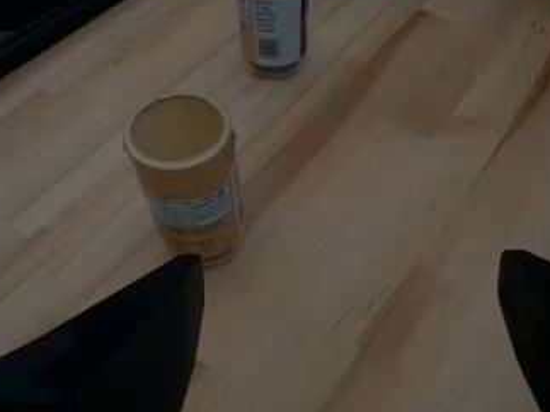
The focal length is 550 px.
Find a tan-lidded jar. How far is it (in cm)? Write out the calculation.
Pixel: (181, 135)
Edge pixels: (147, 197), (235, 162)
Size in the image = √((235 − 147)² + (197 − 162)²) = 95 px
Real size ≈ 5.5 cm
Distance from the camera = focal length × real size / size in the image = 550 × 5.5 / 95 = 31.8 cm
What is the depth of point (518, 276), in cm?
9.8
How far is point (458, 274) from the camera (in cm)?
37.5
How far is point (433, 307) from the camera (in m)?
0.361
